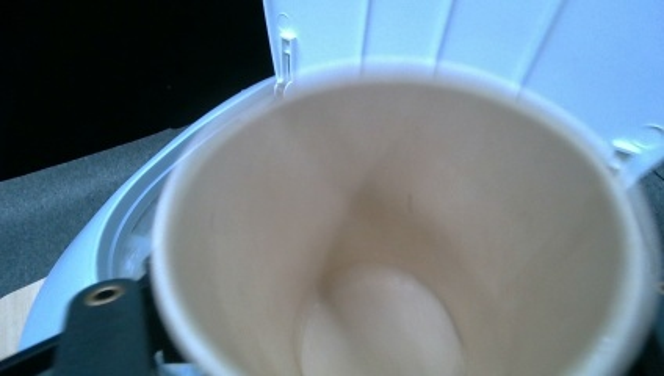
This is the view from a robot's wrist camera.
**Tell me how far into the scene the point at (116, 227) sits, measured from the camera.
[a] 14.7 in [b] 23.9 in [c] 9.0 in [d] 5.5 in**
d

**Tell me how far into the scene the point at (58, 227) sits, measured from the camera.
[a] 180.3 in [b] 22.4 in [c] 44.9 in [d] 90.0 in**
c

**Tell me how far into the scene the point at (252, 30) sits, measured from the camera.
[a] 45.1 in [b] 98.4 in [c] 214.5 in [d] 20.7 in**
a

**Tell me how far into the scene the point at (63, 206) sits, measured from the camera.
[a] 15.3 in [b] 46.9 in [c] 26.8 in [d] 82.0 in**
b

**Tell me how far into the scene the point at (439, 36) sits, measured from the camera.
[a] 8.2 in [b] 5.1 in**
b

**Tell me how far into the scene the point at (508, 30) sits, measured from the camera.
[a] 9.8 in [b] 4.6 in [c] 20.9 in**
b

